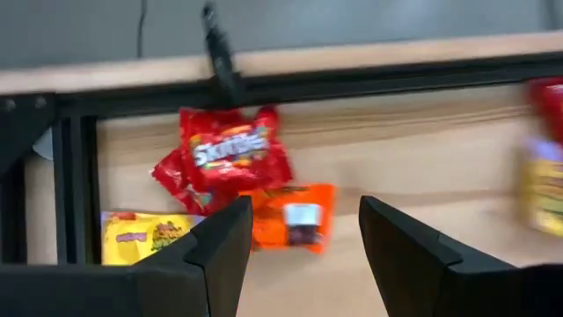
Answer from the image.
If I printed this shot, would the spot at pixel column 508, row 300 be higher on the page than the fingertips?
No.
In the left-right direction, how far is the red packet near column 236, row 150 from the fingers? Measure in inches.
Best guess: 1.7 inches left.
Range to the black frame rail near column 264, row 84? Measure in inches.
It's 8.6 inches away.
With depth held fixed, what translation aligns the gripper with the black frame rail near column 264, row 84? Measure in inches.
That's 1.0 inches left and 1.4 inches up.
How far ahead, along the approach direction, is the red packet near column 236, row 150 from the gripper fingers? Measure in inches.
Something like 3.9 inches.
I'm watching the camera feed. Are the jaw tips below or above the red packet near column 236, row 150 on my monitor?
In the picture, the jaw tips are below the red packet near column 236, row 150.
